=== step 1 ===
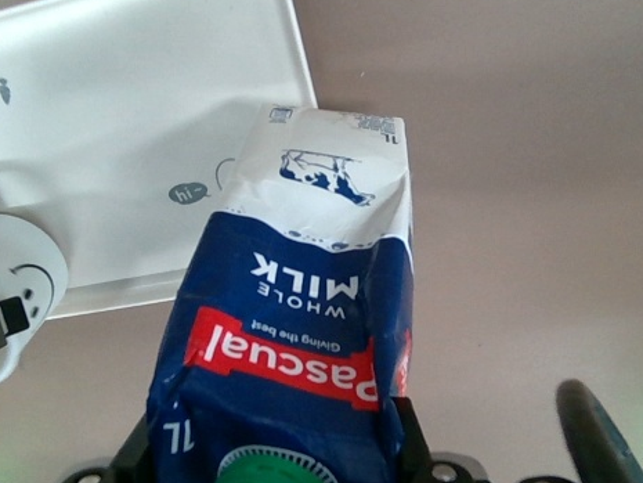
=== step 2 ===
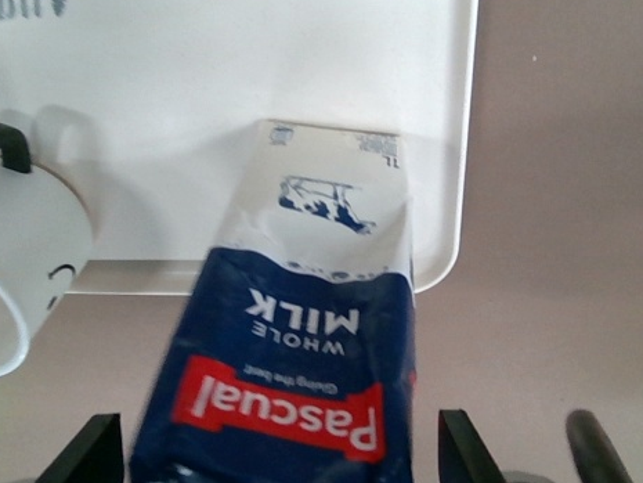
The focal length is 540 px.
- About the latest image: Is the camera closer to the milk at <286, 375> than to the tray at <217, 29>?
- yep
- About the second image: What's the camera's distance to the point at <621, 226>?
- The depth is 294 millimetres.
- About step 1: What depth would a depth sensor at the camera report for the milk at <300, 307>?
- Estimated at 162 millimetres.
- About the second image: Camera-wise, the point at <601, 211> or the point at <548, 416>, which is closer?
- The point at <601, 211> is the nearer one.
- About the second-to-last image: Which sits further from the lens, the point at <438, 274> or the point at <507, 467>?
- I'd go with the point at <507, 467>.
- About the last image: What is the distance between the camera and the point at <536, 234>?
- 303 millimetres.
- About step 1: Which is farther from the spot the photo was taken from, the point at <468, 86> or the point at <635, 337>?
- My answer is the point at <635, 337>.
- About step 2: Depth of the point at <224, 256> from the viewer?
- The camera is 185 millimetres from the point at <224, 256>.
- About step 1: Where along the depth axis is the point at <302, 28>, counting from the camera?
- Depth: 310 millimetres.
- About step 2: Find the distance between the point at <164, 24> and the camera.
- Maybe 253 millimetres.
